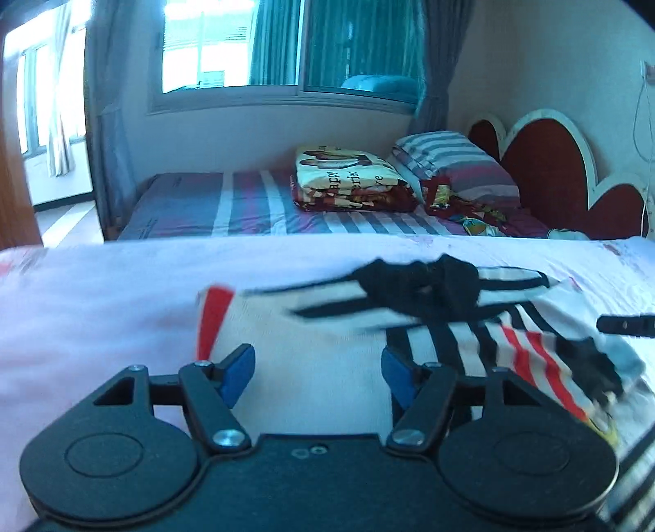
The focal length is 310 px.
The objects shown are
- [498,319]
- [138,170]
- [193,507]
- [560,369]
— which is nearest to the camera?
[193,507]

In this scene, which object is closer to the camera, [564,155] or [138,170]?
[564,155]

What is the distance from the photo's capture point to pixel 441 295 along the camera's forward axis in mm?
294

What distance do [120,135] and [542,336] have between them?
5.901 feet

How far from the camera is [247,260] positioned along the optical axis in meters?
0.326

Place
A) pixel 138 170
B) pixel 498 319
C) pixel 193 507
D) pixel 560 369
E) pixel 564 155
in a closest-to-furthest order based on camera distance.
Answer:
pixel 193 507, pixel 560 369, pixel 498 319, pixel 564 155, pixel 138 170

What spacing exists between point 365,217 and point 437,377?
3.577ft

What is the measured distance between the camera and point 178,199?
120.3cm

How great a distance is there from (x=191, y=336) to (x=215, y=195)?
3.837 ft

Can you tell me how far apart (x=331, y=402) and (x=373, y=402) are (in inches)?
1.09

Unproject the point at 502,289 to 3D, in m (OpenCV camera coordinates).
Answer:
(0.217, 0.014, 0.315)

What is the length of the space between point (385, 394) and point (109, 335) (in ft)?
0.743

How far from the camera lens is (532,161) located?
125.1 centimetres

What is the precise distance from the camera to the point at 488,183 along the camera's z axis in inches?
46.84

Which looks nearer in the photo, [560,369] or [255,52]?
[560,369]

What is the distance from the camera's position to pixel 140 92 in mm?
1197

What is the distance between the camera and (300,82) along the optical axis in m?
1.447

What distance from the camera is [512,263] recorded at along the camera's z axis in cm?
37.0

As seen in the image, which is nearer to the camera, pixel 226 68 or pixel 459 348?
pixel 459 348

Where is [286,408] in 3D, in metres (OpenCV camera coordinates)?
(-0.021, 0.083, 0.179)

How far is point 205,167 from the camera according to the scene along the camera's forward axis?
59.46 inches

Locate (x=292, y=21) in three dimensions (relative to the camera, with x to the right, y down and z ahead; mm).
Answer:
(-163, -1534, 1344)

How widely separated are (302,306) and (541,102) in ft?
5.937
